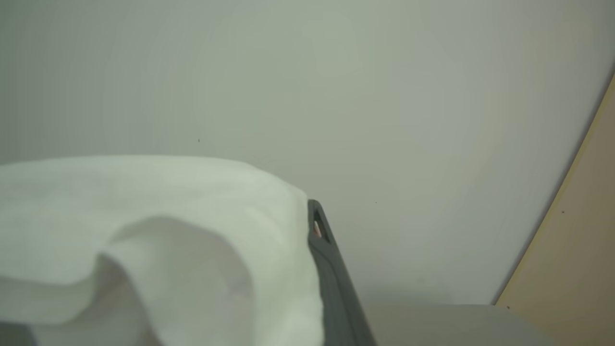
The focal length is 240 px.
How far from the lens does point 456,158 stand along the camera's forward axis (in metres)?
0.628

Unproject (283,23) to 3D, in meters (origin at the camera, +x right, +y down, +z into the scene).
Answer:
(-0.052, -0.395, 0.539)

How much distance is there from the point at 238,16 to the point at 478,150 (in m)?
0.710

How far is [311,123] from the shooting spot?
613mm

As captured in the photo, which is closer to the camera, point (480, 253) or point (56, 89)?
point (56, 89)

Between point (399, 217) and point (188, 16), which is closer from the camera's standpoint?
point (188, 16)

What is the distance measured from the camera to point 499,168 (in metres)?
0.620

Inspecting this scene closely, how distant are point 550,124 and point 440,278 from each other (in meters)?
0.518

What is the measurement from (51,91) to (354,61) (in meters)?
0.702

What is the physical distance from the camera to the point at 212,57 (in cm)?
53.1

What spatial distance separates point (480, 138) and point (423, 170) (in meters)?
0.196

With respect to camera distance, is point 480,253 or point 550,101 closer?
point 550,101

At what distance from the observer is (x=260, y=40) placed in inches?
21.25

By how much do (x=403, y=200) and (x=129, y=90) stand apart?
735 mm

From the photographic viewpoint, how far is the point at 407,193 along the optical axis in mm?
657

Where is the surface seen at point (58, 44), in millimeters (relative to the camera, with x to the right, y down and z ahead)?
(-530, -315, 463)

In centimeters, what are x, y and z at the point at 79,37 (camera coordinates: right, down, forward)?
(-48.5, -33.2, 46.8)

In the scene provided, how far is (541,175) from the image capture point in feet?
2.048

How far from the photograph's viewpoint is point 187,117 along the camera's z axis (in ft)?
1.815

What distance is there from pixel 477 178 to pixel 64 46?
3.386ft

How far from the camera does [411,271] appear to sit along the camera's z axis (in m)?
0.689
